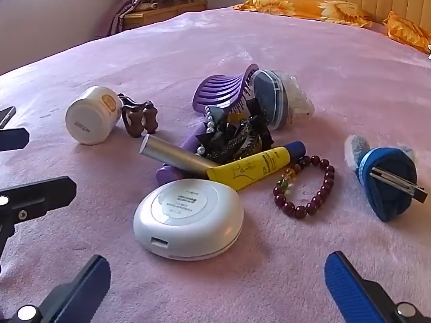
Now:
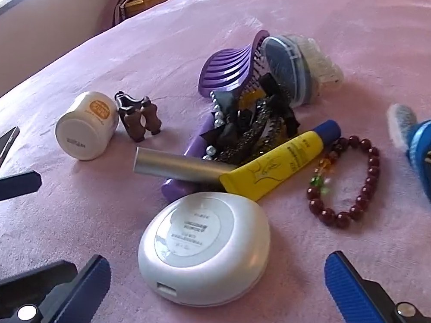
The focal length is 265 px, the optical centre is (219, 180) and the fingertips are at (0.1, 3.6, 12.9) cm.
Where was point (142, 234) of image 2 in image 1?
[138, 203]
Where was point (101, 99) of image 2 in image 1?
[110, 94]
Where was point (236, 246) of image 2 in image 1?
[219, 215]
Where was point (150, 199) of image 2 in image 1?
[143, 182]
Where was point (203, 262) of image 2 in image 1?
[192, 223]
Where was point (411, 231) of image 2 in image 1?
[355, 227]
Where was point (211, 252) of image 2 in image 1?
[199, 216]
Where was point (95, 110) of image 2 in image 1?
[106, 102]
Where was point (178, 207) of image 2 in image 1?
[172, 186]
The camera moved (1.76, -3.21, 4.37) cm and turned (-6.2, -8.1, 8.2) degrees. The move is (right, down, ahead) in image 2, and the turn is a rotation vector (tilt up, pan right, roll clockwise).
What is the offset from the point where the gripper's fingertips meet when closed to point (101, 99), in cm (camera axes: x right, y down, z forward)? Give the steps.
Same point in image 1: (110, 94)
Lens distortion: large, but it mostly cancels out here
Corrected for the turn = (110, 94) rotated by (6.2, 8.1, -8.2) degrees = (136, 80)
Shift in x = 136 - 101 = 35 px
Pixels from centre = 136 - 219 = -83 px
Depth = (focal length * move right - pixels from centre * move ahead) / shift = (265 * 1.76 - (-83) * 4.37) / 35 = (466.4 - (-362.71)) / 35 = 829.11 / 35 = 23.7 cm
Right of the camera: about -11.9 cm
Down from the camera: about -8.1 cm
From the fingertips = (right, down, depth) - fingertips = (-11.9, -8.1, 23.7) - (0.1, 3.6, 12.9) = (-12.0, -11.7, 10.8) cm
Would the fingertips close on that exact spot? no
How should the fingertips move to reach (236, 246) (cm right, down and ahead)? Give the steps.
Same point in image 1: (219, 215)
Lens distortion: small
Corrected for the turn = (219, 215) rotated by (6.2, 8.1, -8.2) degrees = (259, 183)
Shift in y = 183 - 246 = -63 px
Pixels from centre = 183 - 180 = 3 px
Depth = (focal length * move down - pixels from centre * move ahead) / shift = (265 * (-3.21) - 3 * 4.37) / (-63) = (-850.65 - 13.11) / (-63) = -863.76 / (-63) = 13.7 cm
Right of the camera = (x - centre x) * depth / focal length = (236 - 219) * 13.7 / 265 = 0.9 cm
Down from the camera = (y - centre y) * depth / focal length = (246 - 180) * 13.7 / 265 = 3.4 cm
From the fingertips = (right, down, depth) - fingertips = (0.9, 3.4, 13.7) - (0.1, 3.6, 12.9) = (0.8, -0.2, 0.8) cm
Would the fingertips close on that exact spot? maybe
